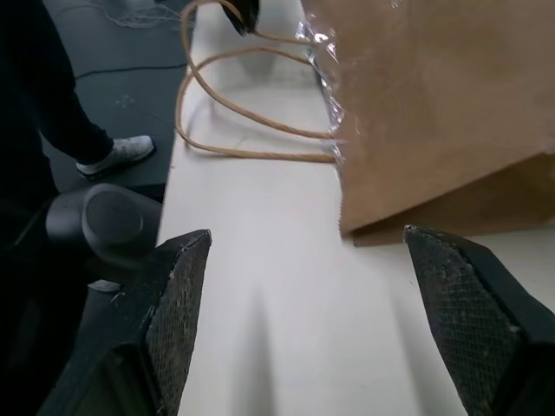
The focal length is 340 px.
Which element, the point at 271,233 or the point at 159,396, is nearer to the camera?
the point at 159,396

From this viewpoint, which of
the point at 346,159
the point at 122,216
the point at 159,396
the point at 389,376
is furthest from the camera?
the point at 122,216

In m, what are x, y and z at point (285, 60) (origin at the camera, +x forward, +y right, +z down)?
(0.272, 0.010, -0.120)

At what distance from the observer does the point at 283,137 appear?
225 mm

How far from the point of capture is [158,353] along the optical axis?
6.2 centimetres

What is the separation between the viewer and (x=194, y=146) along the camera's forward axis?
21.9 cm

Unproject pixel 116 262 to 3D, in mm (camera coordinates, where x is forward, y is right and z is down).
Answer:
(321, -148, 49)

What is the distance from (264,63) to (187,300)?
0.768 feet

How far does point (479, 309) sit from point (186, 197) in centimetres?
16.2

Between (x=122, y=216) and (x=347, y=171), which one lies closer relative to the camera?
(x=347, y=171)

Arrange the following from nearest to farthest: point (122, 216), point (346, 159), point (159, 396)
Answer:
1. point (159, 396)
2. point (346, 159)
3. point (122, 216)

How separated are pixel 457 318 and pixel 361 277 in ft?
0.313

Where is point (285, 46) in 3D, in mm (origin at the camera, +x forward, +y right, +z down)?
(280, 10, -136)

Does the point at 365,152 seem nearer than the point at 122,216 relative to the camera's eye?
Yes

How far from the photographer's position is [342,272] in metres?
0.171

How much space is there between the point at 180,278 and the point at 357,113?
16.3 centimetres

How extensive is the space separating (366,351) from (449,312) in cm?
8.2

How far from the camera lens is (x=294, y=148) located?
22.0 centimetres

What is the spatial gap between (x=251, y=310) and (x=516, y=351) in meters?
0.118

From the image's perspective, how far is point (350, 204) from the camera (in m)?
0.179

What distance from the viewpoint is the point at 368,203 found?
0.169 m

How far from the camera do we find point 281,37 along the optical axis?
0.927 feet

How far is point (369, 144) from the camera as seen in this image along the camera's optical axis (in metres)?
0.187
